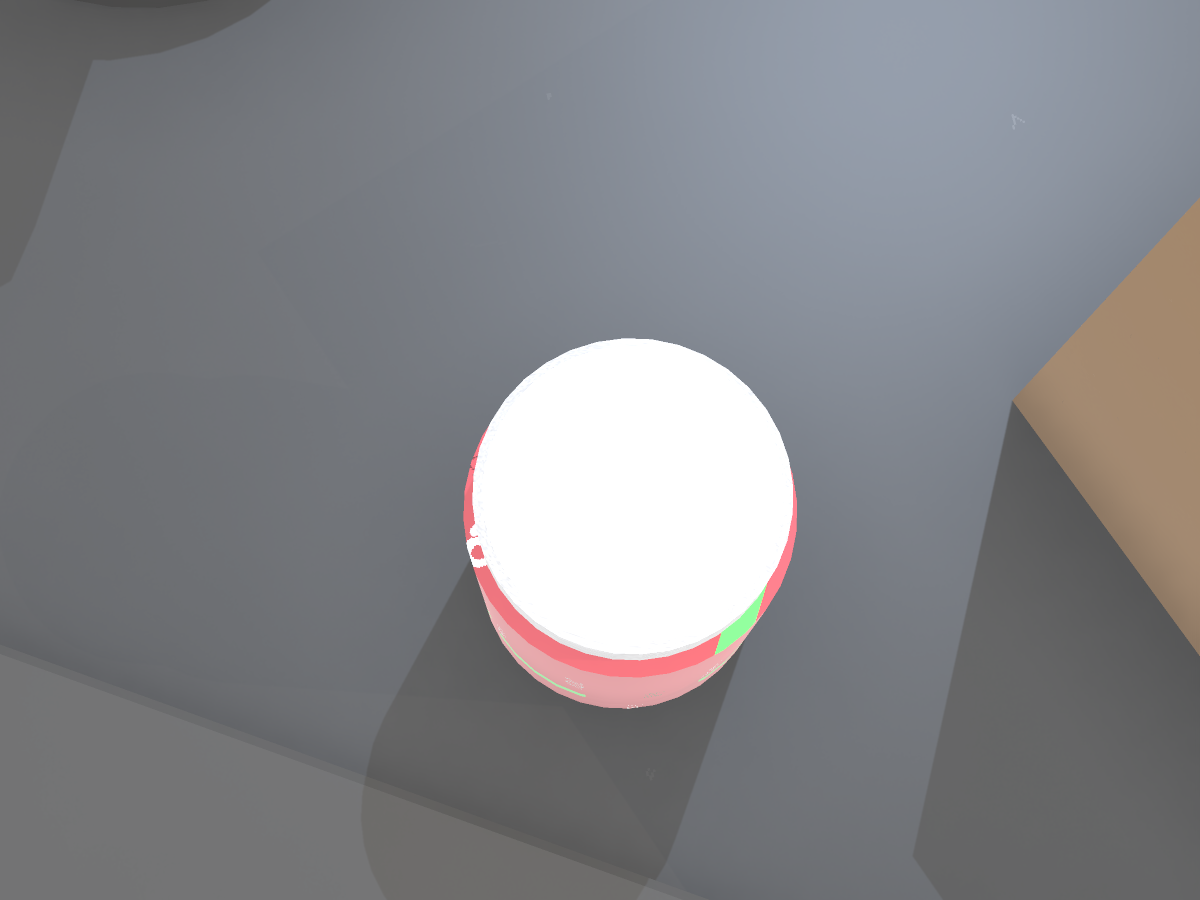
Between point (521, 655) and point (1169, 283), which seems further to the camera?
point (521, 655)

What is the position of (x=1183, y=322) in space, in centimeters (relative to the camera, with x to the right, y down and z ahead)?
(10.7, -2.3, 38.4)

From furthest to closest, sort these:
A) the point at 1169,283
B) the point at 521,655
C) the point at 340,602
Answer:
the point at 340,602 > the point at 521,655 > the point at 1169,283

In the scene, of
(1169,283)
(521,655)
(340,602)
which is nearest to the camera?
(1169,283)

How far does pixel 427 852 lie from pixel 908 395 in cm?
15.6

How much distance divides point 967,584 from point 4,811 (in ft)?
0.74

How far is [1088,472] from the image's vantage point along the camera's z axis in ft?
1.57

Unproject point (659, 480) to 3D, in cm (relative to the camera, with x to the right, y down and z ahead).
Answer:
(1.1, 0.6, 38.8)

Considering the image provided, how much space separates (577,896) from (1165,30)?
10.06 inches

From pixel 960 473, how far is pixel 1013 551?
0.02m

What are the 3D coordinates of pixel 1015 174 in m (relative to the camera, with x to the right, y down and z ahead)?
(0.101, -0.067, 0.510)

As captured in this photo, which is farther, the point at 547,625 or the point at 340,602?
the point at 340,602

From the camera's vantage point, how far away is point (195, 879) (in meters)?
0.46

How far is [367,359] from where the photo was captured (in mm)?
499

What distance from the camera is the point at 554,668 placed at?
42.1 cm

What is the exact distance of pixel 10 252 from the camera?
50.3 cm

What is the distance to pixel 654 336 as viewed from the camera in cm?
50.1

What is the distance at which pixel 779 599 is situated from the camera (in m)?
0.49

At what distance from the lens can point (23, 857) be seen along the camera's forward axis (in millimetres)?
463

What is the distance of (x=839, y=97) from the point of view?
0.51m

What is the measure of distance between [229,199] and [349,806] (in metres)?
0.15

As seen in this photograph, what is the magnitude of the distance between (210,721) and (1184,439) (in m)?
0.22

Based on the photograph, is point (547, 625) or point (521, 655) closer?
point (547, 625)
